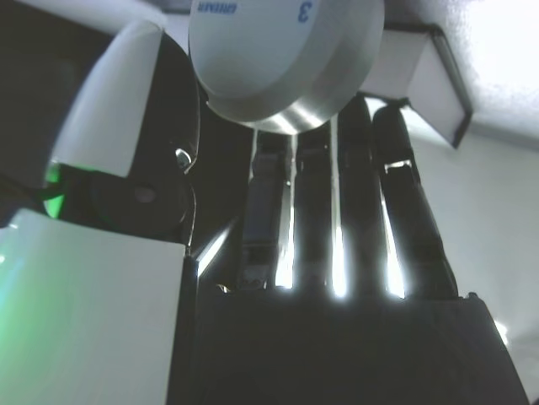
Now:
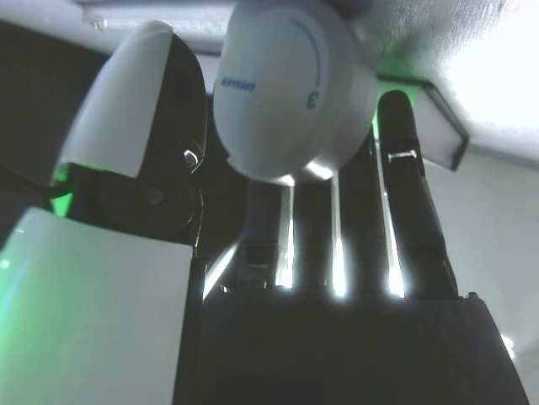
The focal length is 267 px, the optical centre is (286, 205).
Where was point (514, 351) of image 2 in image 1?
[507, 337]
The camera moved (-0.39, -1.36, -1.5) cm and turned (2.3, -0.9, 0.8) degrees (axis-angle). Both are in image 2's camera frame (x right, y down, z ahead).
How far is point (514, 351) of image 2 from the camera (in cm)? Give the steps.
In image 1: (507, 337)
Lens distortion: too large to triangulate
Depth ≈ 39.7 cm
